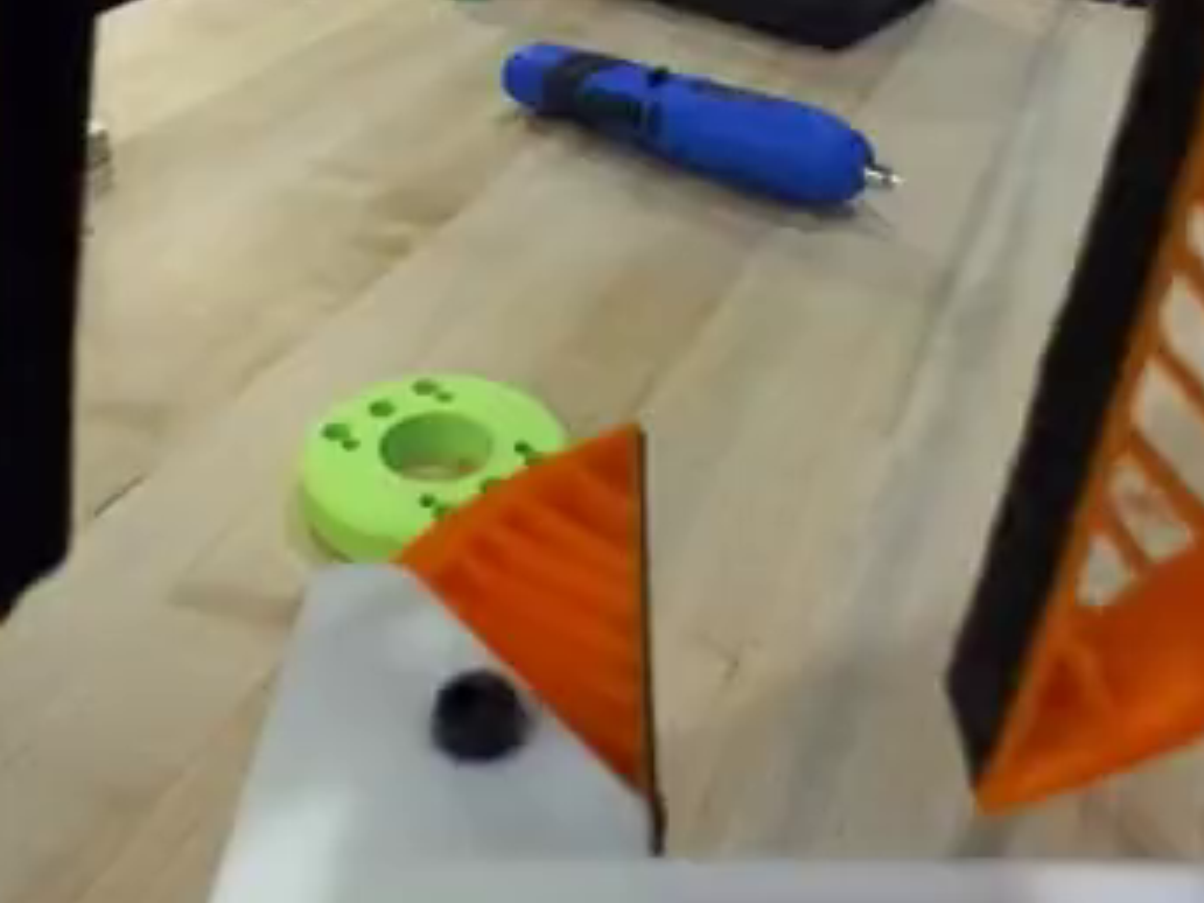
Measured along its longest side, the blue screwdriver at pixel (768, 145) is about 21.5 cm.
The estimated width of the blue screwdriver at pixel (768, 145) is 4.3 cm.
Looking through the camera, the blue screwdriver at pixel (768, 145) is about 59.9 cm away.
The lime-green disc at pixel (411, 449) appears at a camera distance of 43.2 cm.
